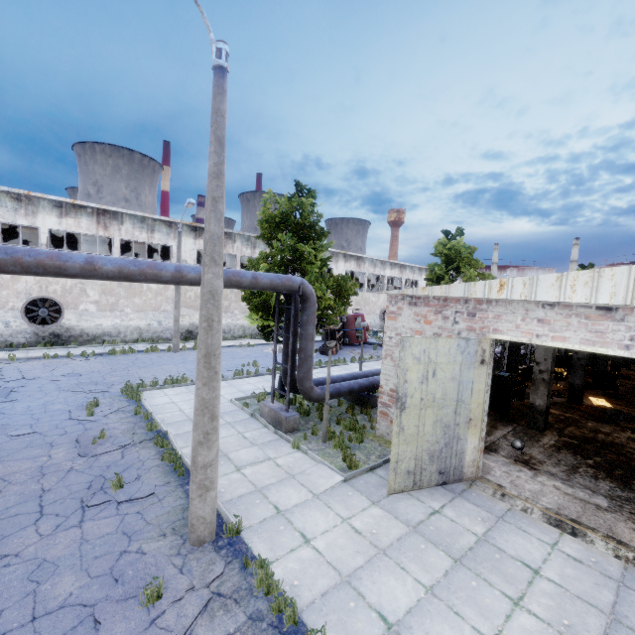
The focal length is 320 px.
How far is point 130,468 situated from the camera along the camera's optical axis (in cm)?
813

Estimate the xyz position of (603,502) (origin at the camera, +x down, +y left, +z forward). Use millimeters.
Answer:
(4628, -7160, 7941)

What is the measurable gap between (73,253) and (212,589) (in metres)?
7.07

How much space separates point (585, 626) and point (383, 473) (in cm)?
454

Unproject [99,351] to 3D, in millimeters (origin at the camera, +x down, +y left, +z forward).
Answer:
(2308, 14683, 21406)

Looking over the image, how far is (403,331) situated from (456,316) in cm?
187

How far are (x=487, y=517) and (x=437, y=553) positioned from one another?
1939 millimetres

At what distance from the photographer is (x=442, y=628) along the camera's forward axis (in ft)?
15.5

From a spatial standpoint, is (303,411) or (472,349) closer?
(472,349)

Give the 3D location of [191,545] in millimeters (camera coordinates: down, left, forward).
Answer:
(4250, 2343, 5926)

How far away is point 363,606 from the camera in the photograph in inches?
196

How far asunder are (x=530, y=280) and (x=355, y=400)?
8835 mm

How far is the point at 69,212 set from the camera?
71.4ft

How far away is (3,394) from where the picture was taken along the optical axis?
41.2ft

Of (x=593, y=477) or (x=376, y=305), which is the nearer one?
(x=593, y=477)

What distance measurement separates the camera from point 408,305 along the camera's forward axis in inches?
405

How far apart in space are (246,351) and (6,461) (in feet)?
54.8

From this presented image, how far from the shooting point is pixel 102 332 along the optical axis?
2362 centimetres

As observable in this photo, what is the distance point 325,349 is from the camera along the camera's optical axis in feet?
80.9

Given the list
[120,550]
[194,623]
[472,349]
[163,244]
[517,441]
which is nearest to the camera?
[194,623]

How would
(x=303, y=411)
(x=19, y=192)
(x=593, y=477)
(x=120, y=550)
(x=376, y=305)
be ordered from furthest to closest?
1. (x=376, y=305)
2. (x=19, y=192)
3. (x=303, y=411)
4. (x=593, y=477)
5. (x=120, y=550)

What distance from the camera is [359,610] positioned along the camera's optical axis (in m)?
4.91

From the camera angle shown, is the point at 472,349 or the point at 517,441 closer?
the point at 472,349
